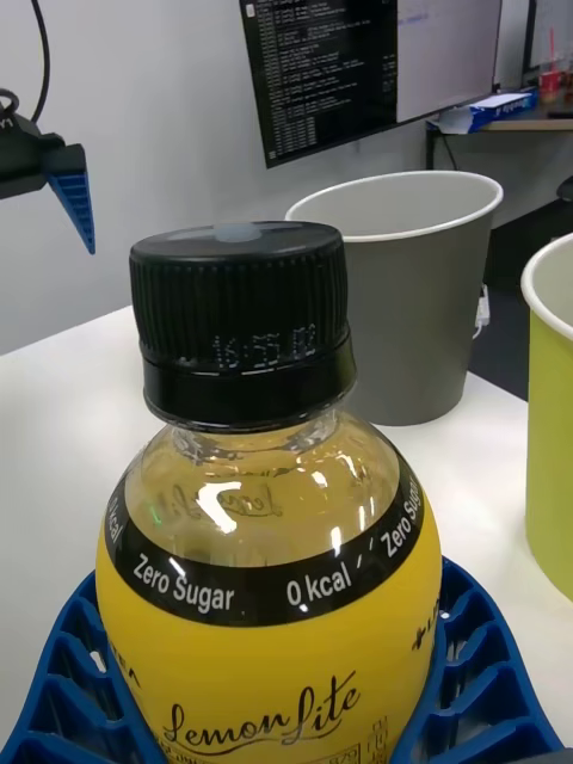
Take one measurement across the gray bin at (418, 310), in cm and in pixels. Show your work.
Actual span ≈ 27.2 cm
Edge pixels: (384, 176), (460, 397)
Span in the image = √((460 - 384)² + (397 - 176)²) = 234 px
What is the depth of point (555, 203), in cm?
308.4
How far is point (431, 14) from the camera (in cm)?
171.3
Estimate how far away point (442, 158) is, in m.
2.40
